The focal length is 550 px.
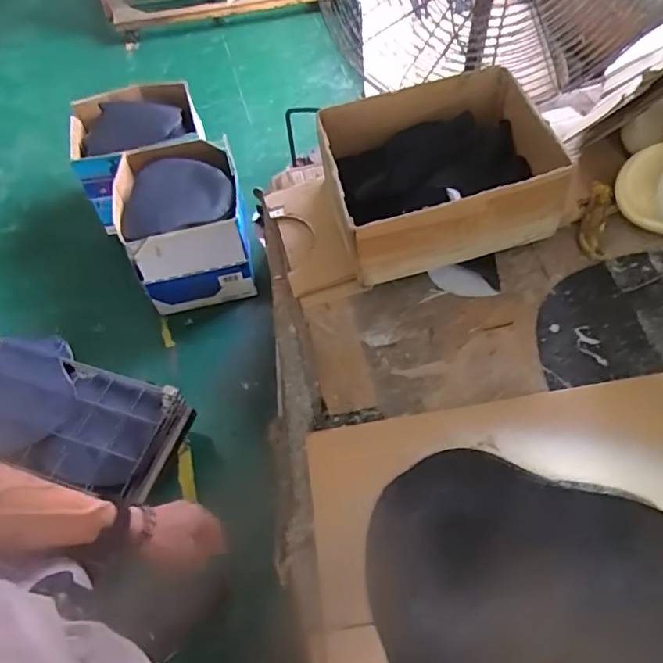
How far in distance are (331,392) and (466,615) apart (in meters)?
0.330

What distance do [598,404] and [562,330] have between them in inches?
4.73

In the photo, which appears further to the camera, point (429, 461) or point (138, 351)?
point (138, 351)

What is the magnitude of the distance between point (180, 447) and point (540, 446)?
107.9 centimetres

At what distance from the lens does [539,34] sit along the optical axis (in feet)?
3.691

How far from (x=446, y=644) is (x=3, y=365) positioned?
1.430 m

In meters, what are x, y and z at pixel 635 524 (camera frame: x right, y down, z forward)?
(0.358, 0.227, 0.649)

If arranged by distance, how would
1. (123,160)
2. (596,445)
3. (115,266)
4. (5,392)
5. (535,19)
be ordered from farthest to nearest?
(115,266)
(123,160)
(5,392)
(535,19)
(596,445)

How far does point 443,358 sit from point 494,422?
0.385 feet

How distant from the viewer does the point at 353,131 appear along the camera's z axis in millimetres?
973

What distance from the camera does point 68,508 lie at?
0.521 meters

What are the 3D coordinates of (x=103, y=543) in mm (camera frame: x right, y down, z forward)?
(-236, 220, 571)

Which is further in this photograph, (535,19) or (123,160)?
(123,160)

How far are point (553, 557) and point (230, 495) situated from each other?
1.108 metres

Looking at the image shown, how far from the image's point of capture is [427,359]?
80.0 centimetres

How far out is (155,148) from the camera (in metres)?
1.873

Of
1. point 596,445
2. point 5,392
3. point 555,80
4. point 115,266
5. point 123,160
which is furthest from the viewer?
point 115,266

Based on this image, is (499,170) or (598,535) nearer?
(598,535)

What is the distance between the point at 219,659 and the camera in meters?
1.245

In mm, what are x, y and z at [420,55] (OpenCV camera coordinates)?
(185, -573, 1145)

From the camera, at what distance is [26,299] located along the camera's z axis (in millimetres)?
2059

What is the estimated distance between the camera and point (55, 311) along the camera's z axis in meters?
2.030

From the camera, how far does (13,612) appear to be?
0.403 metres
